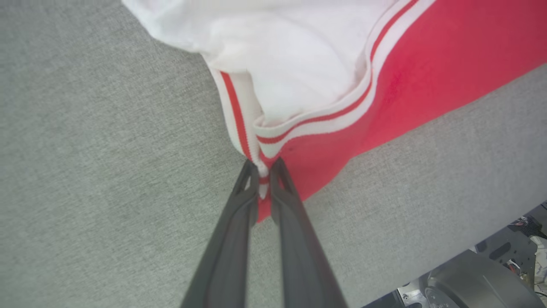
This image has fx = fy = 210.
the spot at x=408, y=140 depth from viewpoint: 14.4 cm.
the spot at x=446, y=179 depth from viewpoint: 15.6 cm.
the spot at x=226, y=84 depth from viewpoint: 12.1 cm.
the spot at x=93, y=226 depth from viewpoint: 13.0 cm.
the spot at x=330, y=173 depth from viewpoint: 13.8 cm.
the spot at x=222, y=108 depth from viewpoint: 12.8 cm.
